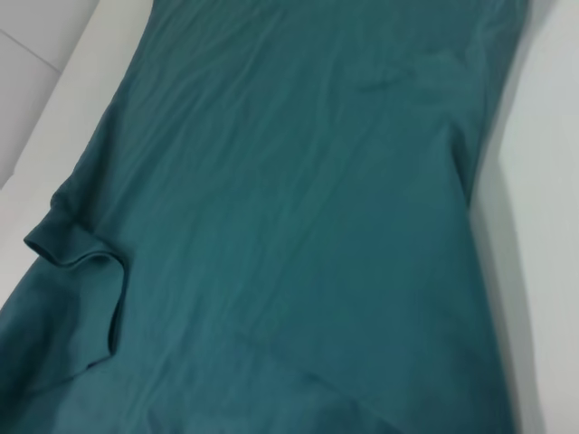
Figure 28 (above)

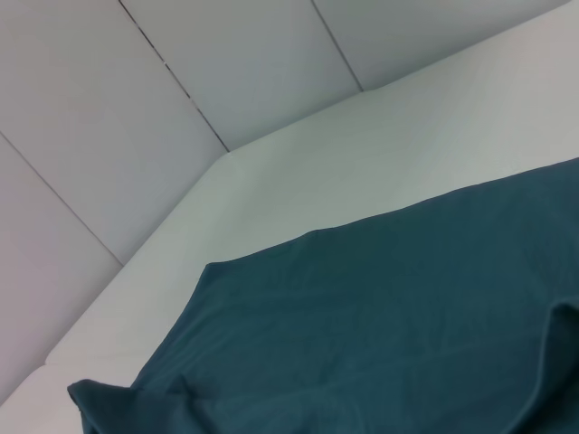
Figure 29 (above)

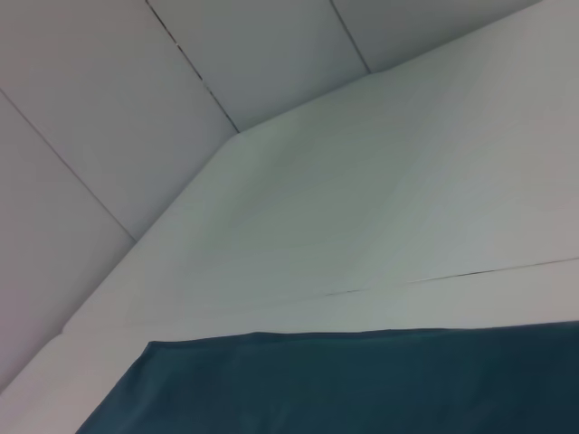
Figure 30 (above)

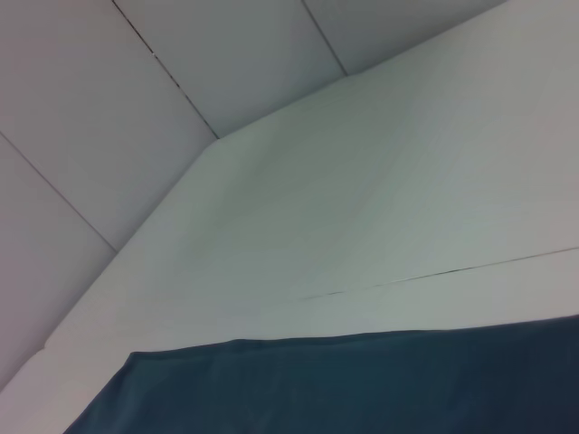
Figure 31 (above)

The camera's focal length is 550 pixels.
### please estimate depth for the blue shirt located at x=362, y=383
around 0.395 m

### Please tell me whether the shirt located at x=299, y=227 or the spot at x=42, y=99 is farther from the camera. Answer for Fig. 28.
the spot at x=42, y=99

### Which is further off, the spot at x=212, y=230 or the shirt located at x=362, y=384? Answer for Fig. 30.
the spot at x=212, y=230

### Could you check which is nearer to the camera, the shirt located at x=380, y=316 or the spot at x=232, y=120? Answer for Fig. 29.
the shirt located at x=380, y=316

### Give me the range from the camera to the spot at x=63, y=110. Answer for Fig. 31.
around 1.009 m

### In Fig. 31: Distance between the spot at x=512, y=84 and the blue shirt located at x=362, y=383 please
around 0.401 m

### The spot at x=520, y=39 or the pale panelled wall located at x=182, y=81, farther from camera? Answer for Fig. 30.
the pale panelled wall located at x=182, y=81

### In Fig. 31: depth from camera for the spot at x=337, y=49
around 1.002 m

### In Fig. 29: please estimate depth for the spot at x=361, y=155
around 0.773 m

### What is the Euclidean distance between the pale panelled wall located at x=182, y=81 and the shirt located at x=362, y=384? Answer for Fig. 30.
around 0.944 m

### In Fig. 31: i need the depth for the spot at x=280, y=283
around 0.579 m

